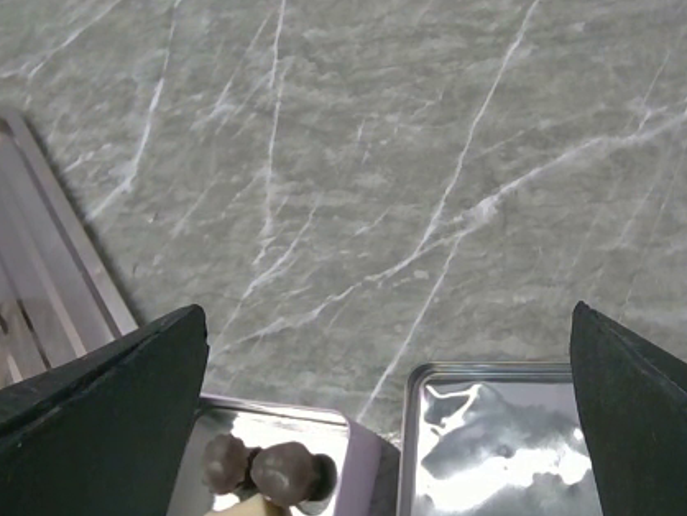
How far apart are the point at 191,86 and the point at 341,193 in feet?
0.565

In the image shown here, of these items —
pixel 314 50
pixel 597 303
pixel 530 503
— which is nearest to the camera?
pixel 530 503

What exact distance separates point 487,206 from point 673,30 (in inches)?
6.53

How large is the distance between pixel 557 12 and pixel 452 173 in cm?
14.0

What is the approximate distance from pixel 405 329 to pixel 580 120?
166mm

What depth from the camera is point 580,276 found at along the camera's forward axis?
1.107ft

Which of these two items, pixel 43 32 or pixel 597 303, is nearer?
pixel 597 303

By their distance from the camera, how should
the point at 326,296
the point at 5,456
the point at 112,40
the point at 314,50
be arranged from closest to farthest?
the point at 5,456 → the point at 326,296 → the point at 314,50 → the point at 112,40

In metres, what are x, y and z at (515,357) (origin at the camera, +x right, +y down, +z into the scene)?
(0.090, 0.052, 0.332)

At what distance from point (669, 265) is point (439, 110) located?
174 millimetres

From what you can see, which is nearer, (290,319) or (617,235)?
(617,235)

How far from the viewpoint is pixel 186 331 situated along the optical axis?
0.140 metres

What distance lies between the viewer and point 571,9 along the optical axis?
0.416 metres

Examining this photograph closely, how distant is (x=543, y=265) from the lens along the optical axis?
0.348 m

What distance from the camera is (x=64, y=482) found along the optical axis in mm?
94

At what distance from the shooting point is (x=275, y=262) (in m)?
0.409

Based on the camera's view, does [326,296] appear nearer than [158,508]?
No

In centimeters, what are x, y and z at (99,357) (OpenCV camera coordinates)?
(-4.1, 1.7, 11.3)

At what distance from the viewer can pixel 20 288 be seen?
1.547ft

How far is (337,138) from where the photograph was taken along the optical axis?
43.5cm

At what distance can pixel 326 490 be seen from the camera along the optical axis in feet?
1.090

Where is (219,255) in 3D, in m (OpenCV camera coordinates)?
(-0.079, -0.002, 0.426)
